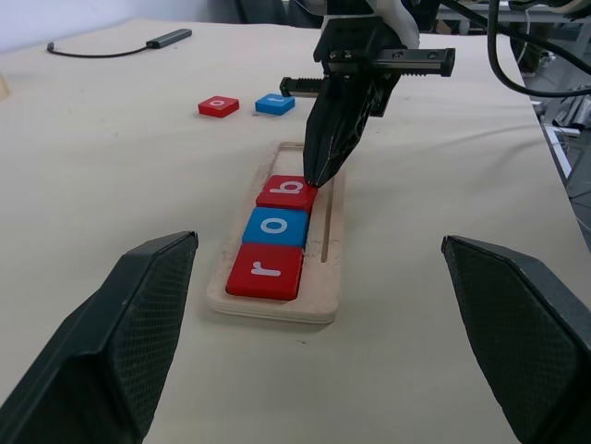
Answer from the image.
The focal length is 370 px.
nearer the camera, the spot at pixel (532, 260) or the spot at pixel (402, 166): spot at pixel (532, 260)
nearest pick (the spot at pixel (313, 84), the spot at pixel (482, 276)): spot at pixel (482, 276)
the spot at pixel (153, 404)–the spot at pixel (482, 276) distance (mm): 76
the spot at pixel (359, 337) z-depth (mm): 163
the spot at pixel (361, 222) distance from the spot at pixel (402, 166) (mm): 81
more remote of the spot at pixel (153, 404) and the spot at pixel (361, 222): spot at pixel (361, 222)
the spot at pixel (313, 84) → the spot at pixel (532, 260) length (mm): 239
